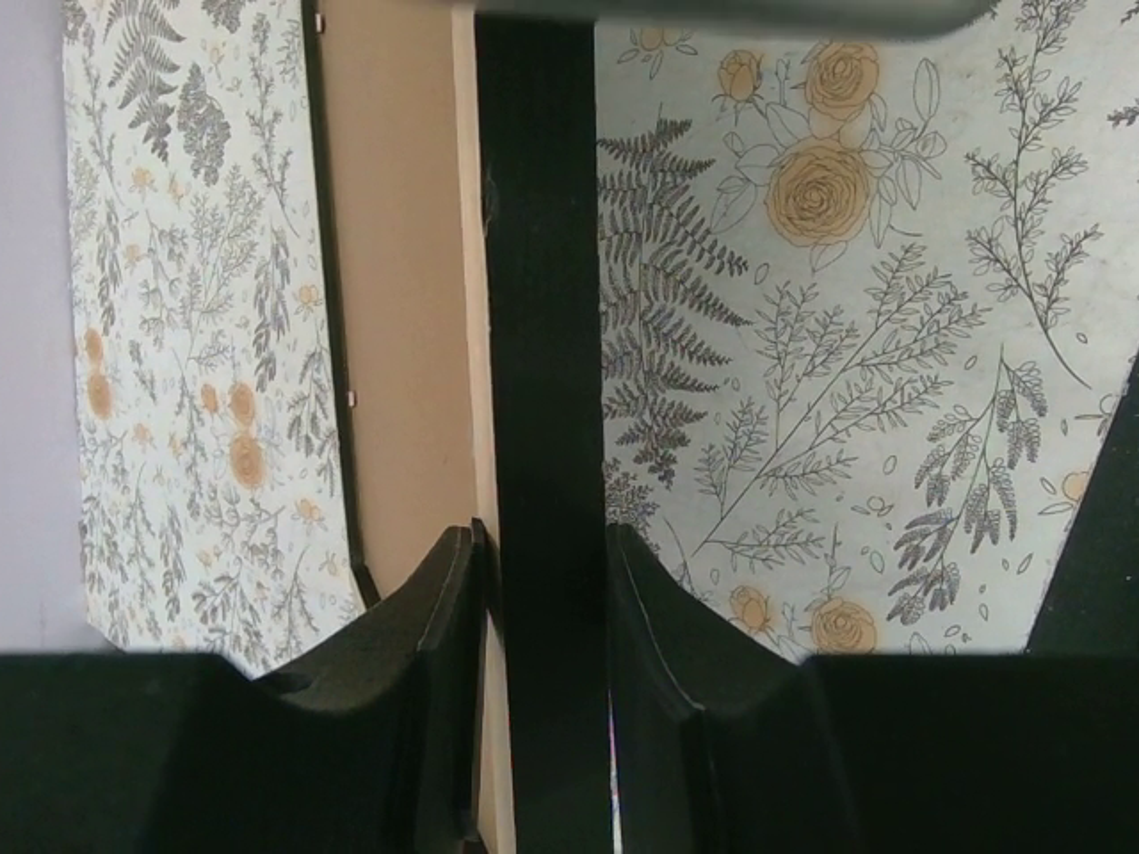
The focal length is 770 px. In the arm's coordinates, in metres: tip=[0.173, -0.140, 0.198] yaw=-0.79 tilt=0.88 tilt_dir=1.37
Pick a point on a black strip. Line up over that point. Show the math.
Black strip: at (533, 54)
Where the gripper would land: (819, 414)
Gap right in the picture ~ 0.012 m, ignoring height (the point only appears left of the landing spot because of the viewpoint)
Gap up in the picture ~ 0.079 m
Picture right, in the arm's axes = (cos(yaw), sin(yaw)) = (cos(-0.79), sin(-0.79)) = (0.704, -0.710)
Picture up, in the arm's axes = (-sin(yaw), cos(yaw)) = (0.710, 0.704)
Move = gap right * picture right + gap up * picture up = 0.012 * (0.704, -0.710) + 0.079 * (0.710, 0.704) = (0.065, 0.047) m
Goal = tip + move = (0.173, -0.140) + (0.065, 0.047) = (0.238, -0.093) m
Length of the move = sqrt(0.065**2 + 0.047**2) = 0.080 m
Lined up before moving (within 0.02 m)? 0.080 >= 0.02, so no
